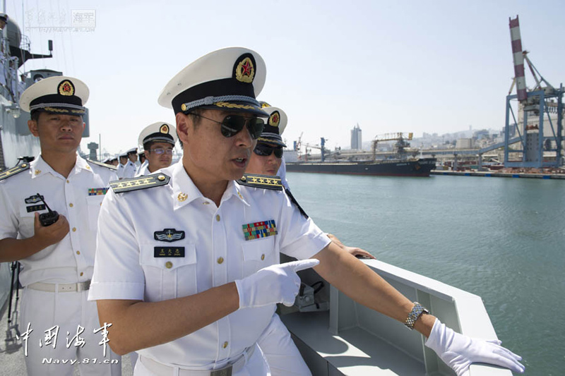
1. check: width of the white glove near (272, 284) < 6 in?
Yes.
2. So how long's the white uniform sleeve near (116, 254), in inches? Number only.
9.3
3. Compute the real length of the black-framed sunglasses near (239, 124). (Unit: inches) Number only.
6.7
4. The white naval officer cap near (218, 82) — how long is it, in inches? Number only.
11.0
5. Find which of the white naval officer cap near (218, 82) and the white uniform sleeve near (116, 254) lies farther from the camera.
white naval officer cap
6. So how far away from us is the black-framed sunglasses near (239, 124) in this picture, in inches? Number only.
39.5
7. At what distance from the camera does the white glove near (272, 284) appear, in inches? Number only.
37.0
